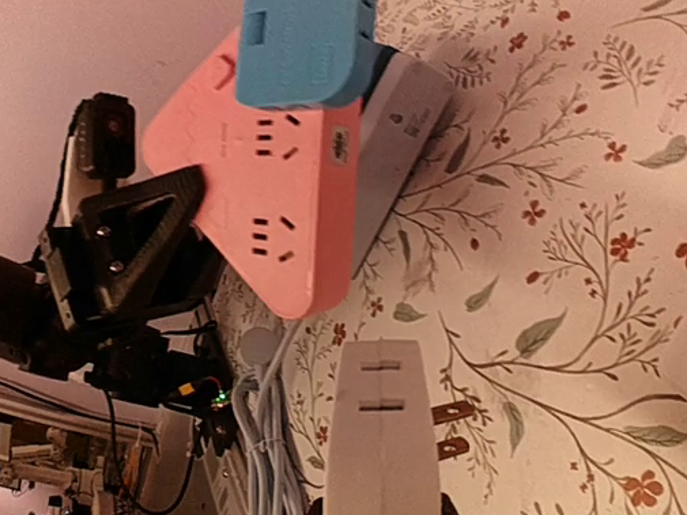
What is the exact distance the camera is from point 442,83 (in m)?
0.298

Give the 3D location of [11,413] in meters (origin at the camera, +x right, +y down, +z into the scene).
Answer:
(-0.561, 0.251, 0.611)

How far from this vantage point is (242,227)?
0.199m

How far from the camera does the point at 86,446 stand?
1089mm

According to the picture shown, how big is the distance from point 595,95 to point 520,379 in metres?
0.155

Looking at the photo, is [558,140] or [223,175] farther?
[558,140]

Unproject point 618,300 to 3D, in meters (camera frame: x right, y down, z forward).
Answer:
(0.117, 0.018, 0.173)

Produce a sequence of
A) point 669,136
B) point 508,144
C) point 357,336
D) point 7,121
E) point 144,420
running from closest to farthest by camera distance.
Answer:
point 669,136 → point 508,144 → point 357,336 → point 7,121 → point 144,420

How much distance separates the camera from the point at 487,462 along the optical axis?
201 millimetres

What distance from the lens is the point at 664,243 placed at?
6.31 inches

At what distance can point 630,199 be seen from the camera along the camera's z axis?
7.11 inches

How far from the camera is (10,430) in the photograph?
72.3cm

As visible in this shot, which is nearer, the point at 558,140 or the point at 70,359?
the point at 558,140

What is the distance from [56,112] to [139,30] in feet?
0.528

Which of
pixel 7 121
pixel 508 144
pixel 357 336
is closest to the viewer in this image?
pixel 508 144

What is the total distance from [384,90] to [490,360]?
0.614 ft

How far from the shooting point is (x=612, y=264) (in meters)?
0.180

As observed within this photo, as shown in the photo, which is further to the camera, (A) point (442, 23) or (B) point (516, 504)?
(A) point (442, 23)

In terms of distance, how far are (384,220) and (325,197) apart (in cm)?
16.3

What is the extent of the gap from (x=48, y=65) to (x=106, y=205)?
1.569ft

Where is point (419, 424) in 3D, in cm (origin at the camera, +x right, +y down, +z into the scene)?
(1.1, 2.5, 6.7)

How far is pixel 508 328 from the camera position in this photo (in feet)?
0.720

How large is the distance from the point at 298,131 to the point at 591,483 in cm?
18.6
